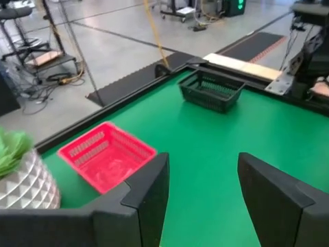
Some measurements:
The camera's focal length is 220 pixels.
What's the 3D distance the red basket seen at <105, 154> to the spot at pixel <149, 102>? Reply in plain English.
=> Straight line: 21.7 cm.
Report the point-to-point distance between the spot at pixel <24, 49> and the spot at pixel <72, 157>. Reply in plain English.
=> The distance is about 333.4 cm.
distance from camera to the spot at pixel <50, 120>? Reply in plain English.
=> The camera is 217.3 cm from the spot at pixel <50, 120>.
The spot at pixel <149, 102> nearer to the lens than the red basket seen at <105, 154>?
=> No
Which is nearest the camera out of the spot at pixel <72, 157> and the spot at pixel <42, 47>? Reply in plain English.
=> the spot at pixel <72, 157>
